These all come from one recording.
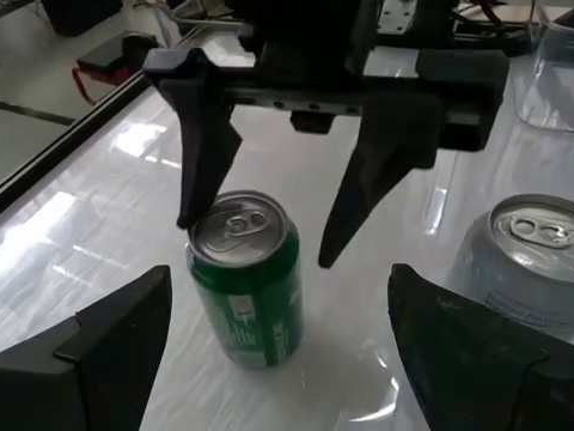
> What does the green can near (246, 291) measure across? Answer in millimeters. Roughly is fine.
58
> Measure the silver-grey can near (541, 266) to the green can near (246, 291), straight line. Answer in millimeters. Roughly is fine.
136
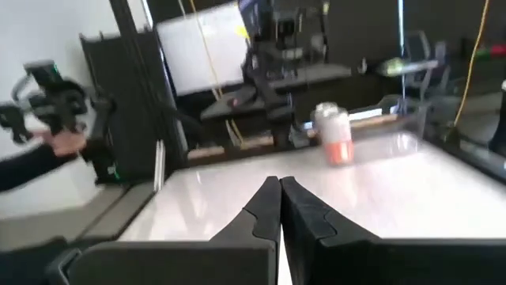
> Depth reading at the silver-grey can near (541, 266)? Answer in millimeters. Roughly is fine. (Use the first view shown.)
172
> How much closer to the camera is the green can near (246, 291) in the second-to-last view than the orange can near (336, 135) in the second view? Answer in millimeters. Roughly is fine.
410
